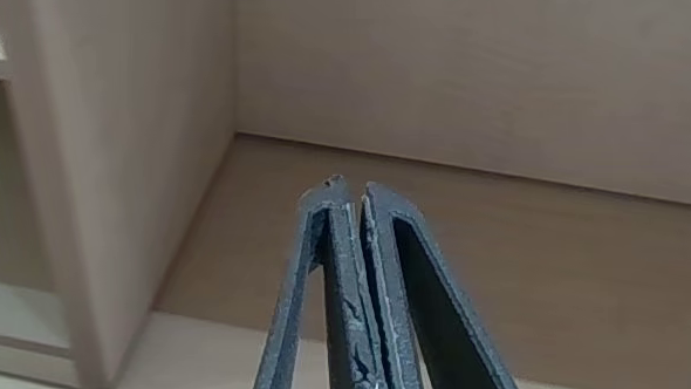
Input: What is the direct line distance between pixel x=528, y=305 and pixel x=31, y=278 (cm)? Leave out the unit.
Output: 64.1
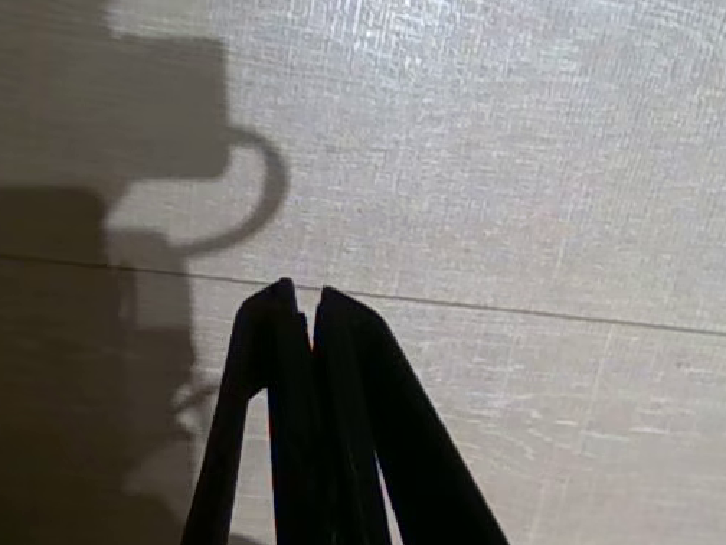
Input: What is the direct line distance between pixel x=136, y=375 and pixel x=535, y=493 (cm)? Leave out the unit.
Output: 22.2
